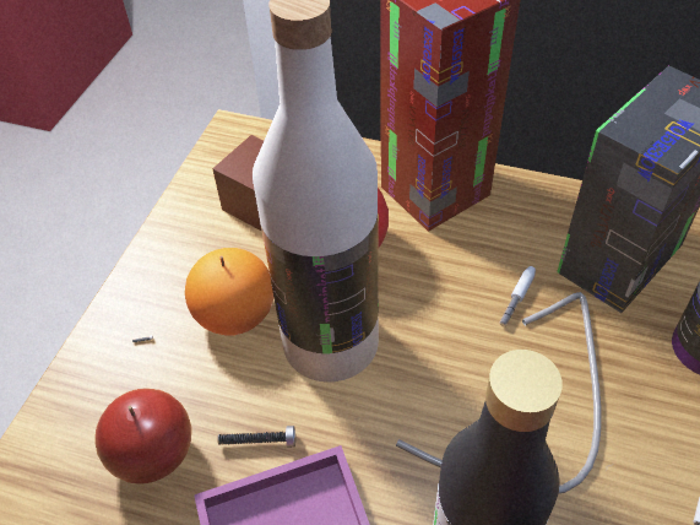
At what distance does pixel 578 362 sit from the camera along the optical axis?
59.1cm

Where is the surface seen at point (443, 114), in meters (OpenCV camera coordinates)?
(0.071, -0.112, 0.581)

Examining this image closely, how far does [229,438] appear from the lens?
0.55 metres

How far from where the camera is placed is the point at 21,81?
1.82 meters

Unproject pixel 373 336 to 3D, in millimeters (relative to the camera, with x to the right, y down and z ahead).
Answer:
(18, 55, 577)

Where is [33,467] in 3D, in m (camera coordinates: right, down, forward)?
(-0.223, 0.145, 0.553)

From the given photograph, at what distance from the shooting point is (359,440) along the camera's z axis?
1.828 ft

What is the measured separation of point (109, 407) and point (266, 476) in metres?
0.12

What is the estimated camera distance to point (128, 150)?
1883mm

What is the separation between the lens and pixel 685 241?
0.66 meters

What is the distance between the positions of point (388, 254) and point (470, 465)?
1.040 ft

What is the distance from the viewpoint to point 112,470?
51.3 centimetres

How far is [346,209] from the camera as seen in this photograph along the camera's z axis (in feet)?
1.47

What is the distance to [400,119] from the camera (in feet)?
2.05
